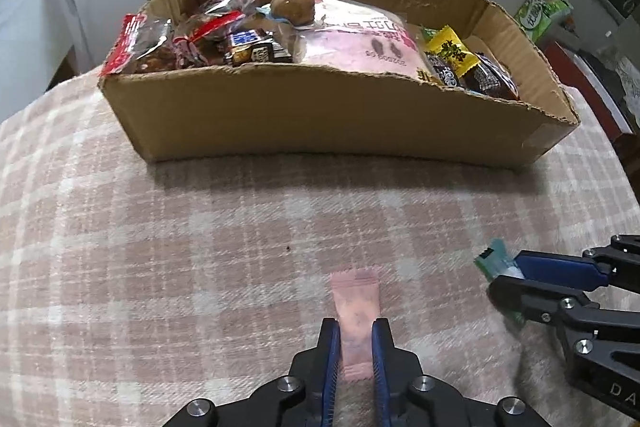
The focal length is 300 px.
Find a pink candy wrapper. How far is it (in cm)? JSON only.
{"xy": [356, 307], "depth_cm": 13.2}
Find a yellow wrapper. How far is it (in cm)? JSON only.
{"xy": [449, 49], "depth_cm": 17.8}
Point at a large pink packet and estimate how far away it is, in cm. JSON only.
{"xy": [366, 49], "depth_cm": 13.4}
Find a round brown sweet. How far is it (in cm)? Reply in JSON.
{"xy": [293, 6], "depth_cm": 11.6}
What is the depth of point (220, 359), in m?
0.111
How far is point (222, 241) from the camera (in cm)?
12.7
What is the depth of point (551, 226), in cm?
18.0
